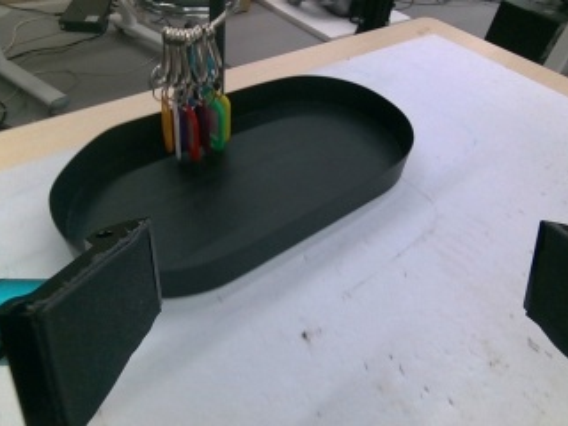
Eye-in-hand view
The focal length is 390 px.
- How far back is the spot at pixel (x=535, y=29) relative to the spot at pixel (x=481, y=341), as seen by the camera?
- About 1466 mm.
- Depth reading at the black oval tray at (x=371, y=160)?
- About 348 mm.
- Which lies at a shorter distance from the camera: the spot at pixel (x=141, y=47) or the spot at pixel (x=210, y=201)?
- The spot at pixel (x=210, y=201).
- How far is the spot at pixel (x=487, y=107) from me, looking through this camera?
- About 435 mm.
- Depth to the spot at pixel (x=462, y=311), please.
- About 248 mm.
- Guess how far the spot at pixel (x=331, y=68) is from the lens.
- About 464 mm.
